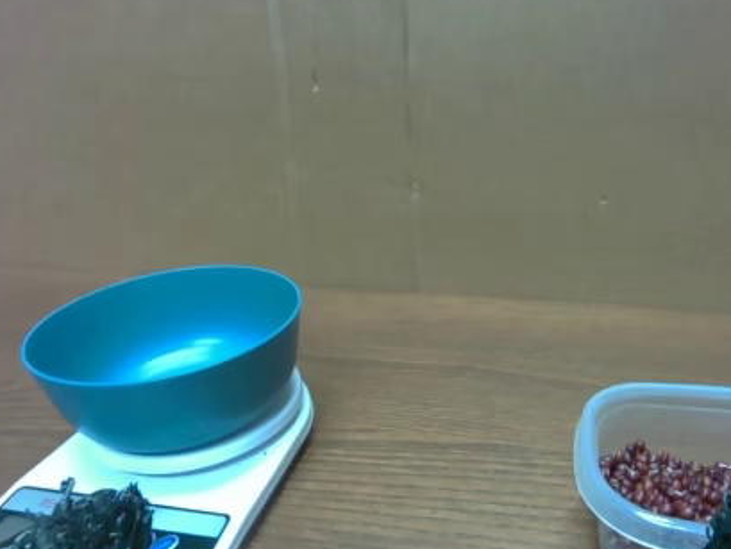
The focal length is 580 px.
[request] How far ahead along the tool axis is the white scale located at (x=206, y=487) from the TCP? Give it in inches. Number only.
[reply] 7.6
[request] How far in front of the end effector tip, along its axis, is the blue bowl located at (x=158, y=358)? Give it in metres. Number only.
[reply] 0.306
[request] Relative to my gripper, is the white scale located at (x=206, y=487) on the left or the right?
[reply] left
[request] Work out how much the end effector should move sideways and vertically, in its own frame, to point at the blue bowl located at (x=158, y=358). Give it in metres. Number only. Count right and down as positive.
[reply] [-0.209, 0.143]
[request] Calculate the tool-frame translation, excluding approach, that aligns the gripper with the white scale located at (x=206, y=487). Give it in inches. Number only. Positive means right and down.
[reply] [-5.3, 6.5]
